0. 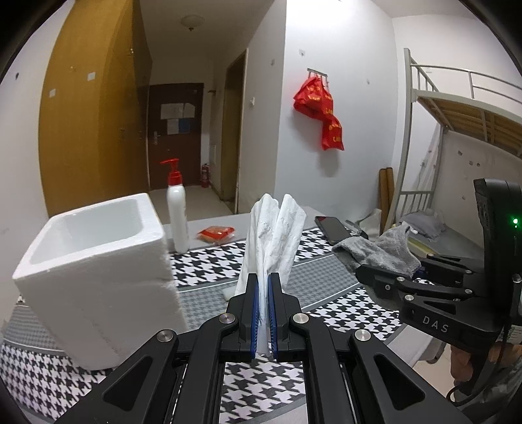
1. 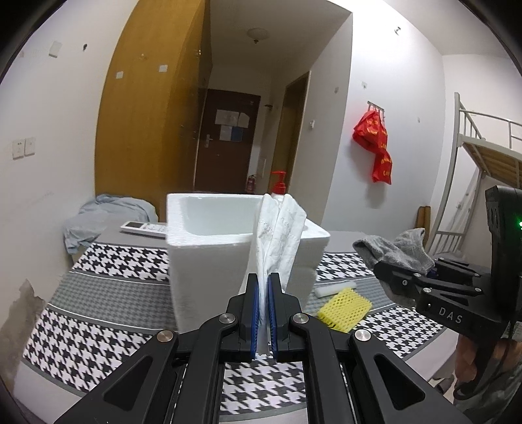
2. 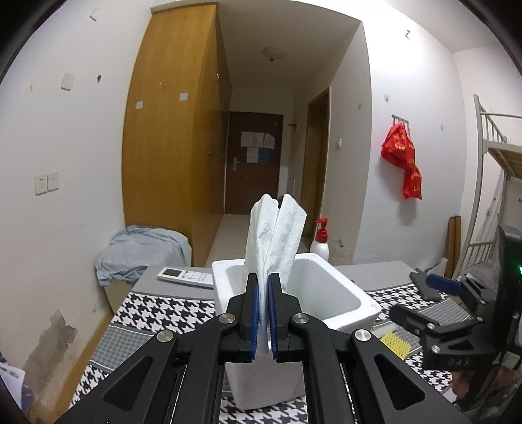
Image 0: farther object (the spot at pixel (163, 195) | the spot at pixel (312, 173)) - the spot at pixel (163, 195)
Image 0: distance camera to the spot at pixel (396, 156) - 6 feet
